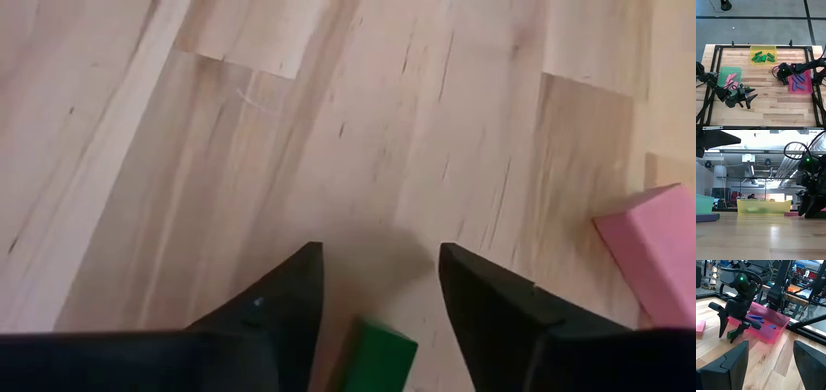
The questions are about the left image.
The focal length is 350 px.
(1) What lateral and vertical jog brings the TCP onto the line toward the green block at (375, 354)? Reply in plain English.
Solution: 0.5 cm to the left and 1.5 cm down in the tool frame.
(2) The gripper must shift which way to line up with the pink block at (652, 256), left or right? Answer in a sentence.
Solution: That's right.
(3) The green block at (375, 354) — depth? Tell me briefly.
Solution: Roughly 9.2 cm from the viewpoint.
